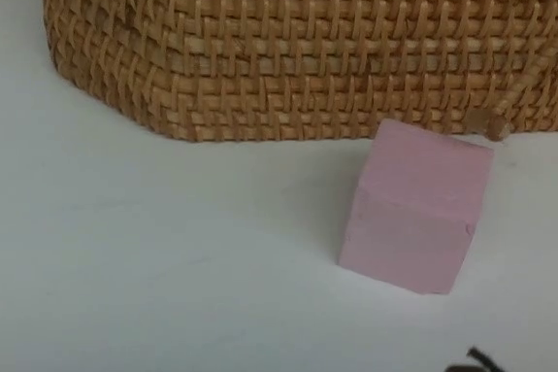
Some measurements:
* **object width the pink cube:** 0.034 meters
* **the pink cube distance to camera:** 0.252 meters
